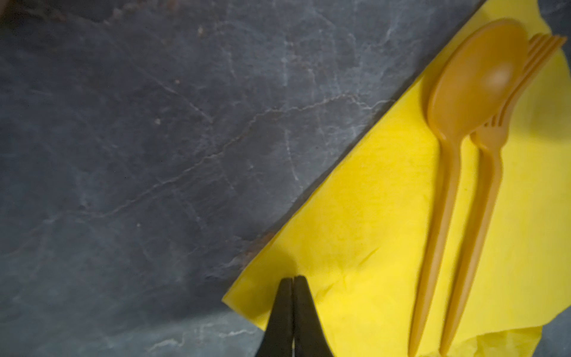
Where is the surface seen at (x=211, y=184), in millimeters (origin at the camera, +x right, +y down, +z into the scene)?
(-32, 3, 84)

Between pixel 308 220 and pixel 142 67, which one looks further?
pixel 308 220

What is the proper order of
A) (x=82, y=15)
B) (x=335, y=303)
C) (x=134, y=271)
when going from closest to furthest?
(x=82, y=15) < (x=134, y=271) < (x=335, y=303)

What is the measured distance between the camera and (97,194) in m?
0.076

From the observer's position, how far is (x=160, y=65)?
7.1 cm

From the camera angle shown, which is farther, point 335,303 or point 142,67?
point 335,303

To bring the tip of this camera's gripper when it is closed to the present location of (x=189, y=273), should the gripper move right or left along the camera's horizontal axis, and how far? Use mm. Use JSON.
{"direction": "left", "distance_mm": 44}

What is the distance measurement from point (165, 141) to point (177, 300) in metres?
0.067

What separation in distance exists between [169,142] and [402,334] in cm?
16.1

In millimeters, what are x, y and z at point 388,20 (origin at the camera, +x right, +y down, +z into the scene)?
(42, -62, 85)

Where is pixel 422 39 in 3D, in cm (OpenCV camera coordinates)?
(6.0, -5.7, 9.0)

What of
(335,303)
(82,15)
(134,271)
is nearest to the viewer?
(82,15)

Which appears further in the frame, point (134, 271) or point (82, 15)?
point (134, 271)

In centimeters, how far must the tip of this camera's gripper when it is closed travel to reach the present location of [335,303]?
3.1

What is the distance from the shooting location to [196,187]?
8.3 cm

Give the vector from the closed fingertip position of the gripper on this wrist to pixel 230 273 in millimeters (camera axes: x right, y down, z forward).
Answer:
(-27, -8, 0)

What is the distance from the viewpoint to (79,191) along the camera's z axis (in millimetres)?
74

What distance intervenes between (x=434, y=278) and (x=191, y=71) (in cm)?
15.4

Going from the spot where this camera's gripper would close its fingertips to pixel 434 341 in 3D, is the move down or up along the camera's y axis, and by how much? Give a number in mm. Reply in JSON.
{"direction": "down", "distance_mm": 51}

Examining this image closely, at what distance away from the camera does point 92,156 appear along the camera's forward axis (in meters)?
0.073

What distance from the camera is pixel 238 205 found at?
0.290ft

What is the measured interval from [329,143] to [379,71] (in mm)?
37

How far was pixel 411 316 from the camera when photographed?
0.396 ft

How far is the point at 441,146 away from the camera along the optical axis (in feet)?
0.330

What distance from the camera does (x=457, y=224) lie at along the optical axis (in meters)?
0.114

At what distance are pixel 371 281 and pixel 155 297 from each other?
4.16 inches

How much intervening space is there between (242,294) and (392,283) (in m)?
0.081
